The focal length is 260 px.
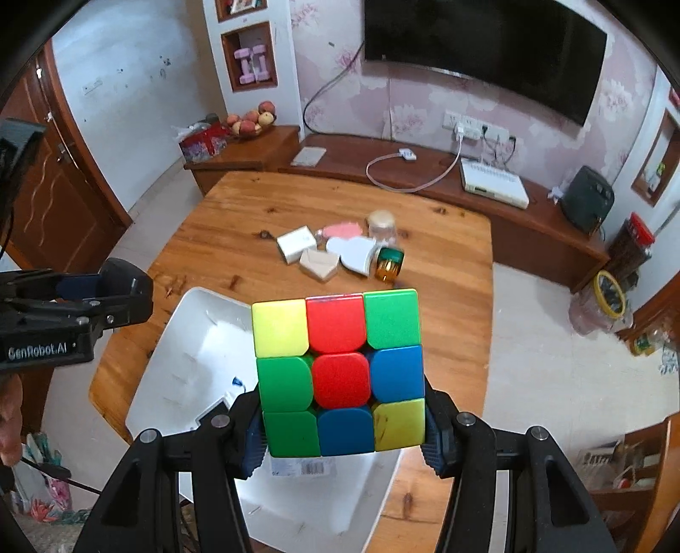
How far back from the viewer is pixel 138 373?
32.2cm

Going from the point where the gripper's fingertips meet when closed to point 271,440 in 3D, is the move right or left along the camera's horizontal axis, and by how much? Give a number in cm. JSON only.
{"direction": "left", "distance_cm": 2.7}

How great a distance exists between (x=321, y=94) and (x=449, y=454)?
1.432m

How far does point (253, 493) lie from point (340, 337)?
0.987 ft

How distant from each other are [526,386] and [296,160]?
143.2cm

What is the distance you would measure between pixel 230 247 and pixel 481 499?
0.487 metres

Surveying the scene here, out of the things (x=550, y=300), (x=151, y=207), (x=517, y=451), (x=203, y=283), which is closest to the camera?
(x=517, y=451)

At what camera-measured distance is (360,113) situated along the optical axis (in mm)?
1063

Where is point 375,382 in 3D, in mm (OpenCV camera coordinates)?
(11, 27, 84)

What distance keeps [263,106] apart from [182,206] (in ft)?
3.159

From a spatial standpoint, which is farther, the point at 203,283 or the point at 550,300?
the point at 550,300

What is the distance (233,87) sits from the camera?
0.921 metres

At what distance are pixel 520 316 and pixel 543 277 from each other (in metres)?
0.331

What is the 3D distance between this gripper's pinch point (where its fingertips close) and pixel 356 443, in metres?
0.050

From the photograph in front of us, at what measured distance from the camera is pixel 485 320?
1.177ft

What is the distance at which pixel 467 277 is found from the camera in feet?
1.304

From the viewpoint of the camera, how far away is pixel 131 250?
1.345m

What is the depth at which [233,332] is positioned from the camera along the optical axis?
1.166ft

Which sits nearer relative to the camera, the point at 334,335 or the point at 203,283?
the point at 334,335

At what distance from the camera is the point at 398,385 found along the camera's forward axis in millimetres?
84

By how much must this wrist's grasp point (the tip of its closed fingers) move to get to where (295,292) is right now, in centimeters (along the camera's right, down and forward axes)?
(-7.4, -4.9, 26.0)

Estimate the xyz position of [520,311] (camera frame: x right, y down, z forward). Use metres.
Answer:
(0.846, 0.052, 1.050)

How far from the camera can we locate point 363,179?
993 mm

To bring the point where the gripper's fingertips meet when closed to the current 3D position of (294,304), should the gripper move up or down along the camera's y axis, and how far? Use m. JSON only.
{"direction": "up", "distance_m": 0.035}

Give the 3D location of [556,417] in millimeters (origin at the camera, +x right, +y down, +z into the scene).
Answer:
(934, 512, 784)

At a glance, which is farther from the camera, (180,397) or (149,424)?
(180,397)

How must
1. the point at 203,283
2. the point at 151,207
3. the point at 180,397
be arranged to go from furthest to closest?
1. the point at 151,207
2. the point at 203,283
3. the point at 180,397
